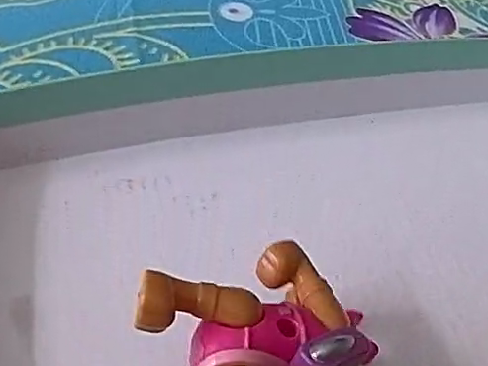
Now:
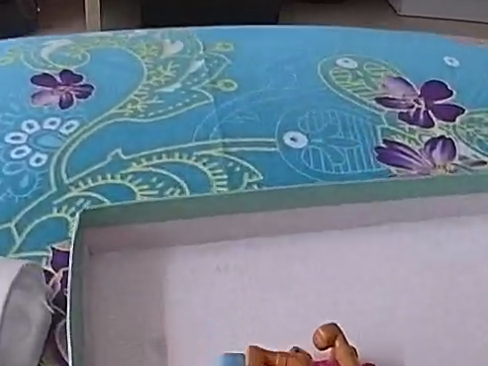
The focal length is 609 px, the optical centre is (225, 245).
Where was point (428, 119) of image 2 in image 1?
out of view
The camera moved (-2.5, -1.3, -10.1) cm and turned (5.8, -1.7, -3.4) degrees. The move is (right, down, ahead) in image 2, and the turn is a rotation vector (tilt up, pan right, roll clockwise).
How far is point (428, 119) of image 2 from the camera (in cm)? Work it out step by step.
In image 1: out of view, so can't triangulate
Estimated depth ≈ 39.9 cm
